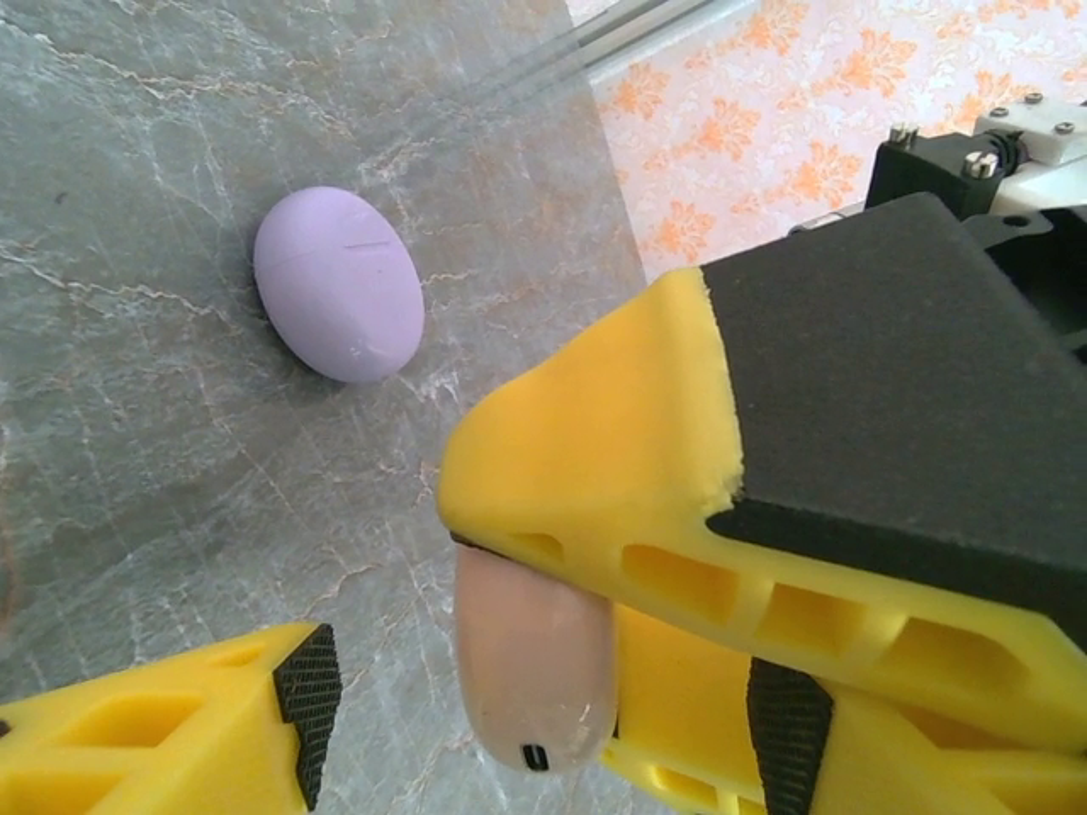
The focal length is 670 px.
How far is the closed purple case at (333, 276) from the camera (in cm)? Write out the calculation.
Actual span ≈ 4.8 cm
Opposite edges: (292, 193), (383, 375)
Span in pixels = √((383 - 292)² + (375 - 193)²) = 203 px
Distance from the camera = focal length · actual span / span in pixels = 670 · 4.8 / 203 = 15.8 cm
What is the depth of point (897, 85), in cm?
53.0
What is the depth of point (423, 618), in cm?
17.7
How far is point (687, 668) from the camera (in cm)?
10.4
